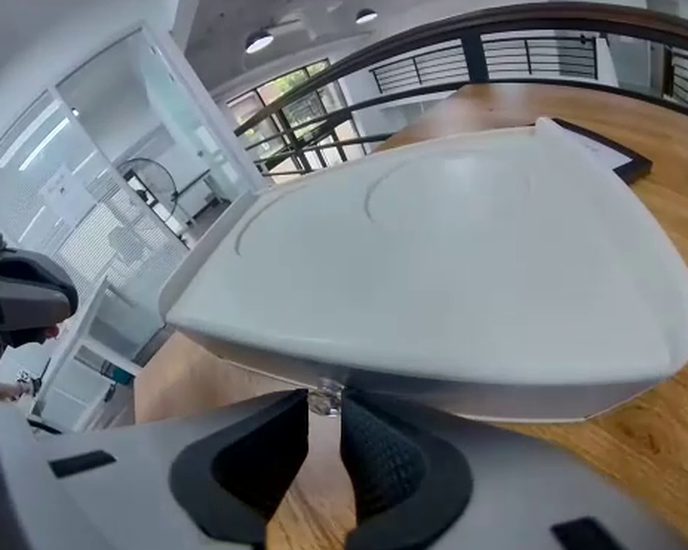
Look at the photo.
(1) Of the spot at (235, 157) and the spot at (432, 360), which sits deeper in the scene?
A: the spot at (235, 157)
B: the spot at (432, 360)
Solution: A: the spot at (235, 157)
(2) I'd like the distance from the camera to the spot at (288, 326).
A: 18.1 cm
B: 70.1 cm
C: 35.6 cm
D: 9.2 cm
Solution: D: 9.2 cm
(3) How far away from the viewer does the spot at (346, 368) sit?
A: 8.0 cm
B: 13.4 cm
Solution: A: 8.0 cm
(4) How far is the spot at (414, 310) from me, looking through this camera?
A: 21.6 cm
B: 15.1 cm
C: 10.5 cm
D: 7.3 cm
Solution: D: 7.3 cm
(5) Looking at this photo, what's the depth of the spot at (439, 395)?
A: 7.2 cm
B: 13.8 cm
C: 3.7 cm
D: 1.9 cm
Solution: A: 7.2 cm
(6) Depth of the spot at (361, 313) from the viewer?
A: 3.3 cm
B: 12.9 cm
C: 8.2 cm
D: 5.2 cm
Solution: C: 8.2 cm
